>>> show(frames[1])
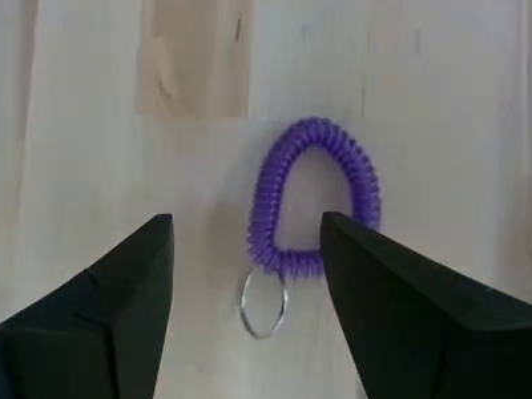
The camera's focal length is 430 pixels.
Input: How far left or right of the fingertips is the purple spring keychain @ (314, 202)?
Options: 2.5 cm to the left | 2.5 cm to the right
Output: 2.5 cm to the right
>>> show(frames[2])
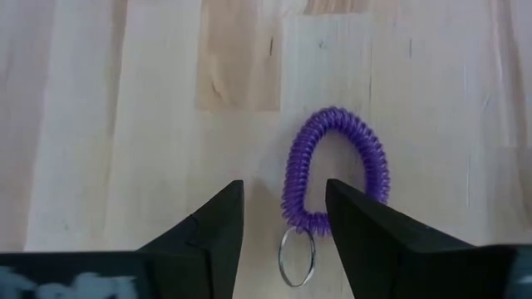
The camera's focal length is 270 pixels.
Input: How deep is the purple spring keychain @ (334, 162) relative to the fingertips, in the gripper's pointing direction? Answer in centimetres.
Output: 1.9 cm
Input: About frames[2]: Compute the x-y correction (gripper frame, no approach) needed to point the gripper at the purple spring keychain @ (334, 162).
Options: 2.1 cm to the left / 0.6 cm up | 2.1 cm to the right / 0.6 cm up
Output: 2.1 cm to the right / 0.6 cm up
